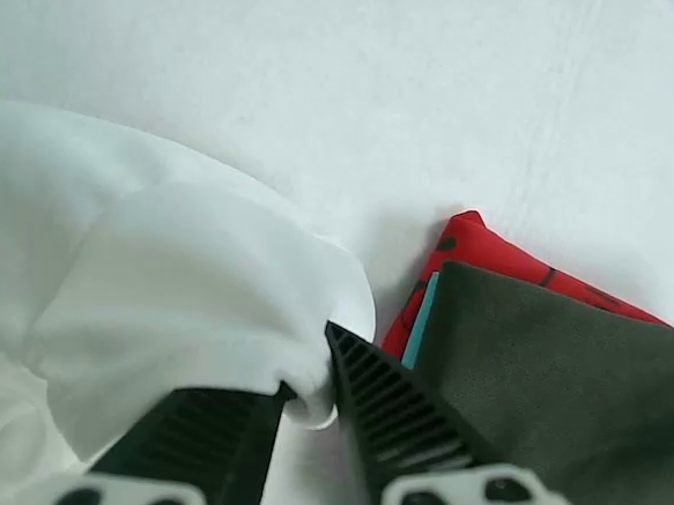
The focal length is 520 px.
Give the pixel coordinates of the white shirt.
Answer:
[179,295]

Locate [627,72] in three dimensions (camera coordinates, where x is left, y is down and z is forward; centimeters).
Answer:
(-15.4, -9.6, 27.7)

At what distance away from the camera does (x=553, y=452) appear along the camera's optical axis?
180 millimetres

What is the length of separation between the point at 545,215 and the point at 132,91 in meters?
0.204

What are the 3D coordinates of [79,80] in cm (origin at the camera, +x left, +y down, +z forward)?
(11.2, -7.5, 23.0)

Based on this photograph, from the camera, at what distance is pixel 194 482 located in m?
0.081

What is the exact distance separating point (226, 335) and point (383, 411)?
0.134ft

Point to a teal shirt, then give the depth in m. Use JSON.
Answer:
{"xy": [422, 319], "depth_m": 0.217}

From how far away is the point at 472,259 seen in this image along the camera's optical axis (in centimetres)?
23.3

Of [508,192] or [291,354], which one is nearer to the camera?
[291,354]

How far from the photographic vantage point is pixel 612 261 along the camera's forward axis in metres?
0.266

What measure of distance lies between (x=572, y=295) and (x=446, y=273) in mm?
74

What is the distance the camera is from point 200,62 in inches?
9.43

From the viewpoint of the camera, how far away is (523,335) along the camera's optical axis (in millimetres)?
192

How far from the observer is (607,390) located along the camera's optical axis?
188 mm

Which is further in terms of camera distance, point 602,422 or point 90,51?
point 90,51

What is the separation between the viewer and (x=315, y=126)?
0.246 m

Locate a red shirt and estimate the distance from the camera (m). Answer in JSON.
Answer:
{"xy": [475, 253], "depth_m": 0.234}

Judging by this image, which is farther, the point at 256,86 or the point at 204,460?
the point at 256,86

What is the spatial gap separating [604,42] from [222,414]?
0.280 metres
